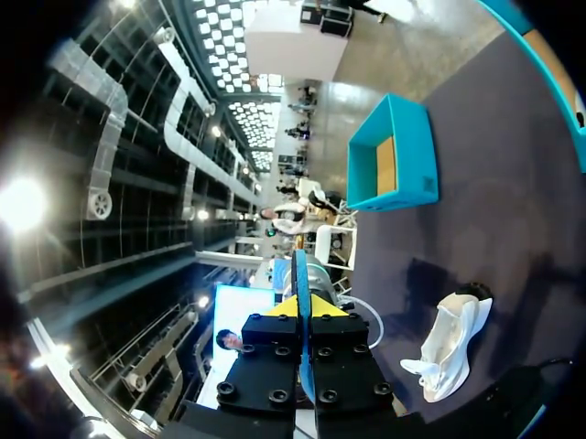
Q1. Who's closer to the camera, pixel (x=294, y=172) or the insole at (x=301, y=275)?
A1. The insole at (x=301, y=275) is the nearer one.

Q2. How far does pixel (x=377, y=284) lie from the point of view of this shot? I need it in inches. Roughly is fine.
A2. Close to 28 in.

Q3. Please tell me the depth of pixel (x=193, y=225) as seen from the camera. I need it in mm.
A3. Pixel (x=193, y=225) sits about 6261 mm away.

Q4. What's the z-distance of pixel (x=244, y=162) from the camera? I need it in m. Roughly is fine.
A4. Close to 7.59 m.

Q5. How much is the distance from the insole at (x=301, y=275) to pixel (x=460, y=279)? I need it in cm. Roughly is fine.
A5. Looks like 41 cm.

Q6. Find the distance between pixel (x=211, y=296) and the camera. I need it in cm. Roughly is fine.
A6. About 624 cm from the camera.

